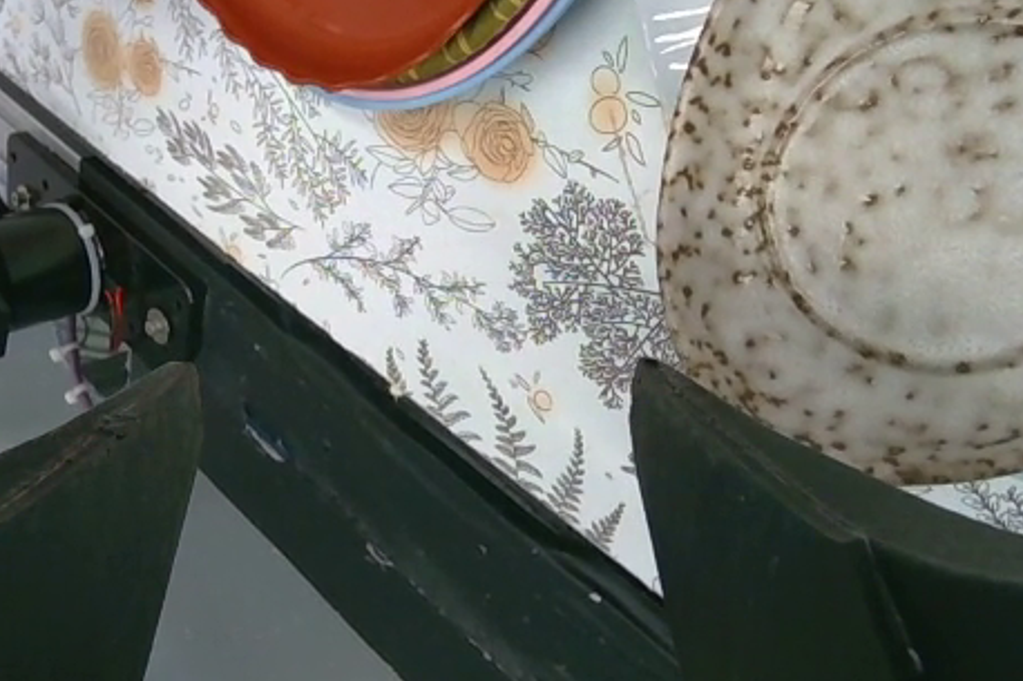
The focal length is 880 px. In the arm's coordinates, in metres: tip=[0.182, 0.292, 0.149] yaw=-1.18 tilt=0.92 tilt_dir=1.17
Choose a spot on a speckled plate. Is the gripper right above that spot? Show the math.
Speckled plate: pixel (901, 193)
Going straight down, the gripper lands at: (747, 245)
Error right in the image ≈ 0.049 m
Error up in the image ≈ 0.027 m
Image right, in the arm's axes = (cos(yaw), sin(yaw)) = (cos(-1.18), sin(-1.18)) = (0.381, -0.925)
Image up, in the arm's axes = (-sin(yaw), cos(yaw)) = (0.925, 0.381)
Move = error right · image right + error up · image up = 0.049 · (0.381, -0.925) + 0.027 · (0.925, 0.381) = (0.044, -0.035) m
New position = tip + move = (0.182, 0.292) + (0.044, -0.035) = (0.226, 0.257) m
Length of the move = √(0.044² + (-0.035)²) = 0.056 m
Lined up (within 0.02 m)? 0.056 ≥ 0.02, so no
